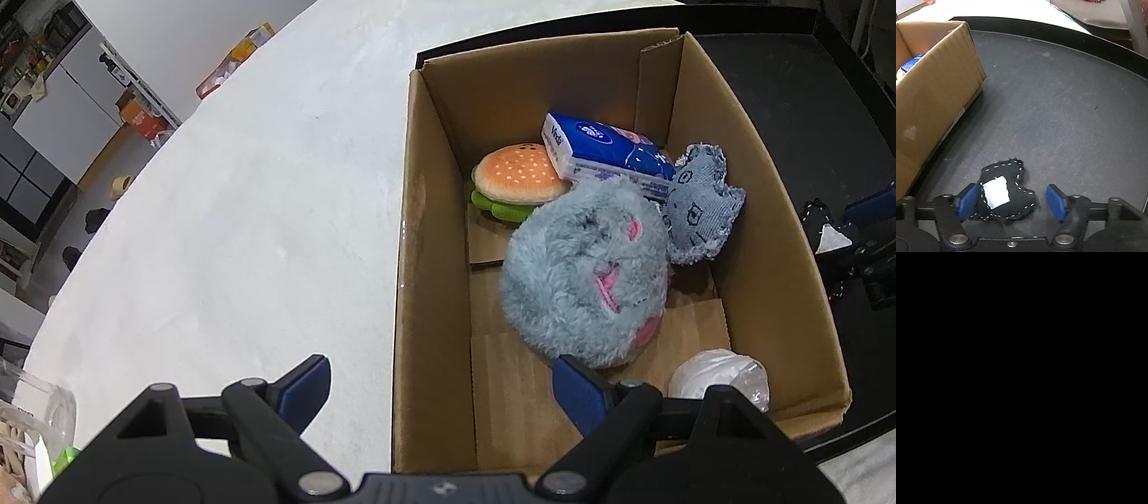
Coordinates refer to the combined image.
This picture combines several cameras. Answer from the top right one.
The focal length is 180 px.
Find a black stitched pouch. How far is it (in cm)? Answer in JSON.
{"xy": [1005, 199], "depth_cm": 12.8}
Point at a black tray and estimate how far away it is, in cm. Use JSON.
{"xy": [1067, 101], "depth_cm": 19.6}
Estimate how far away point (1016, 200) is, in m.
0.127
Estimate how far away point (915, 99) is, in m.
0.128
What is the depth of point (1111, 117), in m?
0.179
